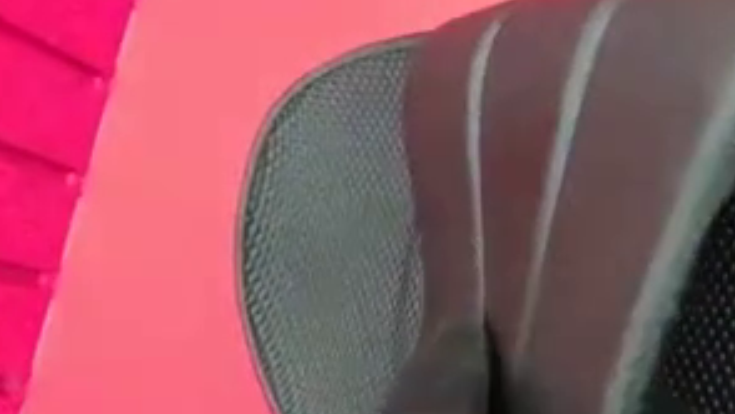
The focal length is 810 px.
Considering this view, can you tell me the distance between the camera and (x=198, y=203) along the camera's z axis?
230 mm

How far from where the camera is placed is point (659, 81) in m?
0.080

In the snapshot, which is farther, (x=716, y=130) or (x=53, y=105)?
(x=53, y=105)

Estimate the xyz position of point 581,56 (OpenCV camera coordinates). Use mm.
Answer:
(25, -18, 93)

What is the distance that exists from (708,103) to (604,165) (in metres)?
0.015

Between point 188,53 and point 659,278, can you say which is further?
point 188,53

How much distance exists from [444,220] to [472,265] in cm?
1.4

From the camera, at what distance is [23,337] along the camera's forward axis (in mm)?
239

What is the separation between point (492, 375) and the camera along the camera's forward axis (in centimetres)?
8.6

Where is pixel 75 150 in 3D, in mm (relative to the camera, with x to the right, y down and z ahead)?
(-87, -17, 247)

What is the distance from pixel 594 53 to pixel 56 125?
19.1 cm

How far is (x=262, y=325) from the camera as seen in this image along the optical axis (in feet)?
0.487

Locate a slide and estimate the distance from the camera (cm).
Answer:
(671,185), 7.3 cm

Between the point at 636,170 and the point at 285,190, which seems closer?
the point at 636,170

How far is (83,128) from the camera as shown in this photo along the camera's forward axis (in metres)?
0.249

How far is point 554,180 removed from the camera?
0.300ft

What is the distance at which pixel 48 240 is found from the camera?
0.242m

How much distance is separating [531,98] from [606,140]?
17 mm
